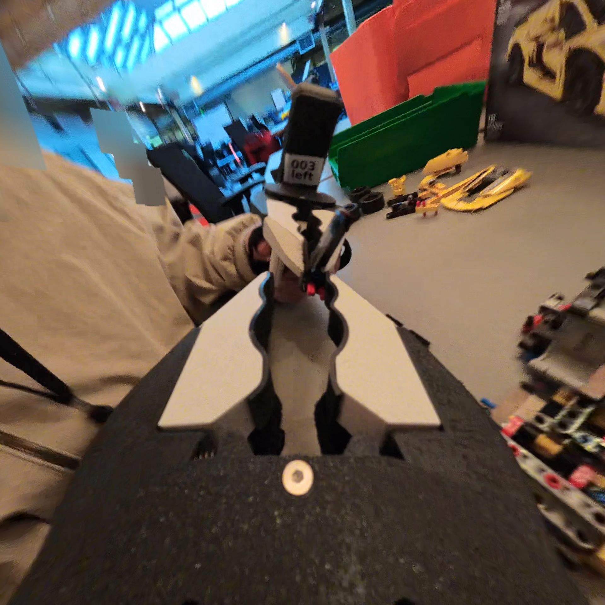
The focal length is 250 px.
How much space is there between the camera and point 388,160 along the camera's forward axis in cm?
52.6

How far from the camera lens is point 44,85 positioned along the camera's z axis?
4290 mm

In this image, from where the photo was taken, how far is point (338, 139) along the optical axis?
66.9 cm

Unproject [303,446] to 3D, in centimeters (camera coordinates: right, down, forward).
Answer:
(0.1, 11.4, 20.1)

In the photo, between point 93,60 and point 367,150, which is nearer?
point 367,150

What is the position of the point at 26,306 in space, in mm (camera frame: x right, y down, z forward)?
(-252, 3, 232)

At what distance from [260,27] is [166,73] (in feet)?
6.524

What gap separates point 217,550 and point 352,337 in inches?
2.52

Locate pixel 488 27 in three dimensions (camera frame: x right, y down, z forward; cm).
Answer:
(42.5, -62.8, 58.0)

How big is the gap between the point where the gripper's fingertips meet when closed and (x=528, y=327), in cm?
18.3

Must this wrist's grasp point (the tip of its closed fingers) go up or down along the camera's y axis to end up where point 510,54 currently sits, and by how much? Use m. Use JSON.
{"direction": "up", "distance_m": 0.378}

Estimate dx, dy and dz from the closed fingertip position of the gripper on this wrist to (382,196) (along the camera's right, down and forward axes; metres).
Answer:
(0.145, -0.176, 0.304)

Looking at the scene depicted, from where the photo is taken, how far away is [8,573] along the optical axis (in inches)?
7.31

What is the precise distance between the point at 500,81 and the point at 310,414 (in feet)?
2.022

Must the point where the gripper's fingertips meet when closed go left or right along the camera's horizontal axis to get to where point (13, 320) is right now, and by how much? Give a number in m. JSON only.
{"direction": "left", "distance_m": 0.253}

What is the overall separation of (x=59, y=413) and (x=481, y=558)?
0.309 metres

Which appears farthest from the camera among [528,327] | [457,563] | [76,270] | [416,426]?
[76,270]

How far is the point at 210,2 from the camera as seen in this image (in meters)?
4.445

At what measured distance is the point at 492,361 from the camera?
0.193 m

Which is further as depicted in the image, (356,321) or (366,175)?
(366,175)

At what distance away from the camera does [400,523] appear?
0.044 metres

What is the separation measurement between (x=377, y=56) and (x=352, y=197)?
404mm

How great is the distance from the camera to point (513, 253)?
0.266 m

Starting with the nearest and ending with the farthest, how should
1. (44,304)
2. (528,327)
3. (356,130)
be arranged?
(528,327), (44,304), (356,130)

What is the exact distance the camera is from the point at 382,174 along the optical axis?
54.5cm

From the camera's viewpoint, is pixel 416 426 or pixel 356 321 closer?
pixel 416 426

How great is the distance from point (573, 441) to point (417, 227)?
1.024 ft
